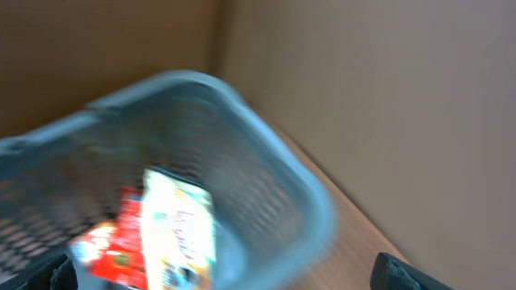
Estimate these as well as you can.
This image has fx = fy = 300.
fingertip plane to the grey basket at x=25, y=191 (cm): 25.3
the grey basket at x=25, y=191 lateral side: left
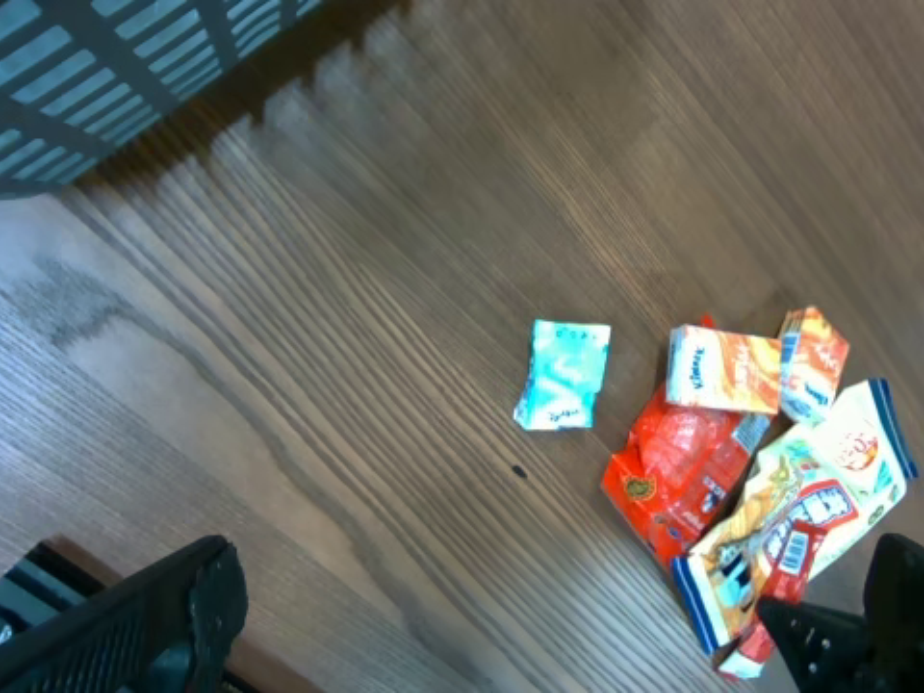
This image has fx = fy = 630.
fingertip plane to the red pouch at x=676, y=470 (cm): 28.0
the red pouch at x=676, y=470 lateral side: right
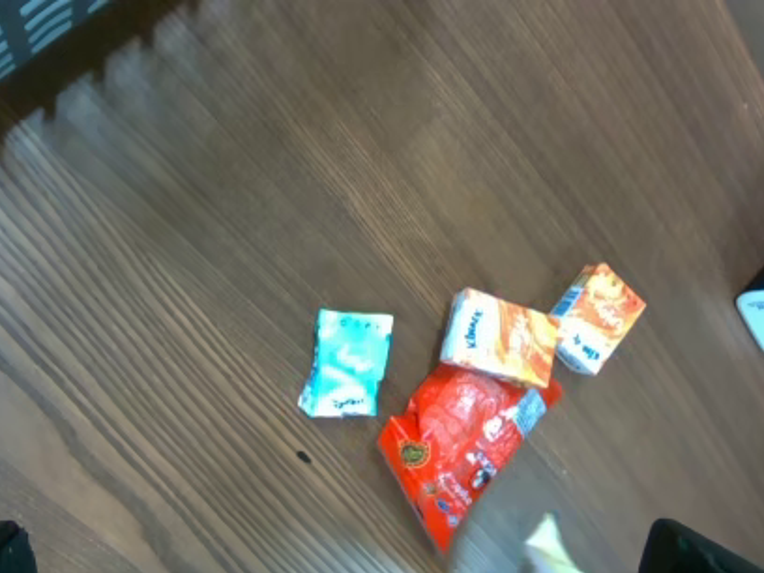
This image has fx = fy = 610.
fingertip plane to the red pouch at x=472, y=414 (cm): 29.1
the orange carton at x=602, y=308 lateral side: right
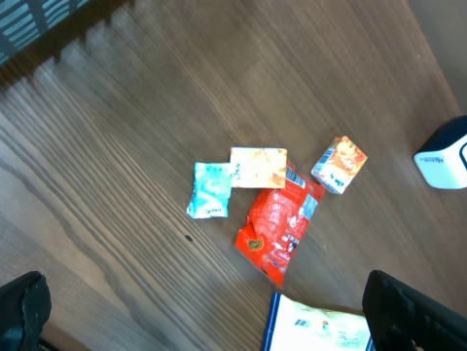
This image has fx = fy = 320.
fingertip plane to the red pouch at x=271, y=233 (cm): 28.2
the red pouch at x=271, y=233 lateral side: right
